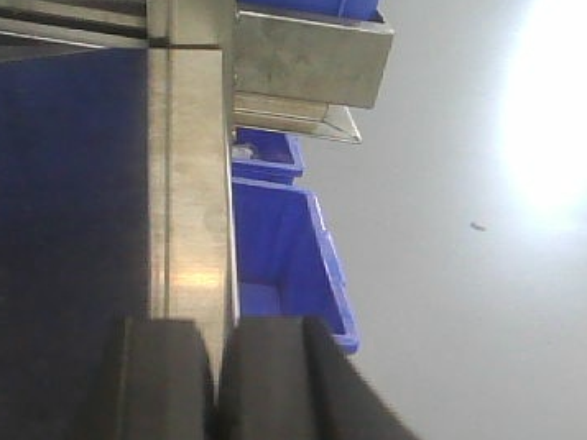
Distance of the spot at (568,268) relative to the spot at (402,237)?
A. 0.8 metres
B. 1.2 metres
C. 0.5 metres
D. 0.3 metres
D. 0.3 metres
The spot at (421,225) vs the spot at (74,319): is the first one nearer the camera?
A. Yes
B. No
B. No
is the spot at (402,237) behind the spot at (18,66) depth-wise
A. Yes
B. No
A. Yes
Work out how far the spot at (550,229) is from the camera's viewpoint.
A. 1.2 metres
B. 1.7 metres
B. 1.7 metres
